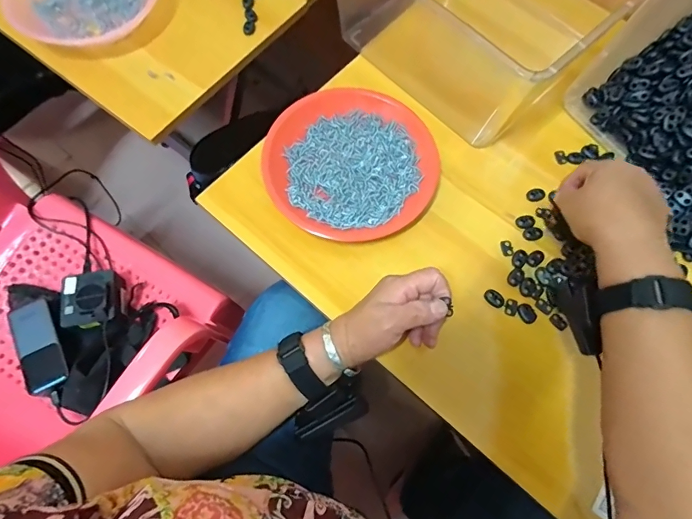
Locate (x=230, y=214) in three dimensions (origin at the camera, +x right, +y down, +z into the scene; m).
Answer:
(-0.137, -0.053, 0.482)

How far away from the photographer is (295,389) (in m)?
0.376

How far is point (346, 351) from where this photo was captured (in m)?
0.367

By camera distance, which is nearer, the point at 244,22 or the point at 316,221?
the point at 316,221

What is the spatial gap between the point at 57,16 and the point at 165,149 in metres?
0.514

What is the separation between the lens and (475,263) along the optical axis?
1.479 ft

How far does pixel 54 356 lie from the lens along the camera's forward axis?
0.561 metres

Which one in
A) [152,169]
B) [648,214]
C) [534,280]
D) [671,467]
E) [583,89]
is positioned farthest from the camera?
[152,169]

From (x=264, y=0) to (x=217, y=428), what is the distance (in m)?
0.558

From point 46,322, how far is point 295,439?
0.398m

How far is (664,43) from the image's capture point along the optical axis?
1.549ft

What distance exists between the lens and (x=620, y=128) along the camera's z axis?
48.6 centimetres

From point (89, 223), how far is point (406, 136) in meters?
0.524

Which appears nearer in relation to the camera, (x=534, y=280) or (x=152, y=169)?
(x=534, y=280)

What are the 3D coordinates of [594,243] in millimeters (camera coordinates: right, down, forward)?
(214, -14, 353)

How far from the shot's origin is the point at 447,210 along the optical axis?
47.6 centimetres

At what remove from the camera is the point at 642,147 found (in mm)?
467

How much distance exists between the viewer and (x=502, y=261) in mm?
450

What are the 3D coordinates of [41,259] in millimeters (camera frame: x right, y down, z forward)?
(-480, 0, 645)

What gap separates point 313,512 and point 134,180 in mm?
980

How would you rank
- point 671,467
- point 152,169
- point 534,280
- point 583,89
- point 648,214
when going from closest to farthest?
point 671,467
point 648,214
point 534,280
point 583,89
point 152,169

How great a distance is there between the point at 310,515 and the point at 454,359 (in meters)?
0.352

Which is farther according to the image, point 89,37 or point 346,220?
point 89,37
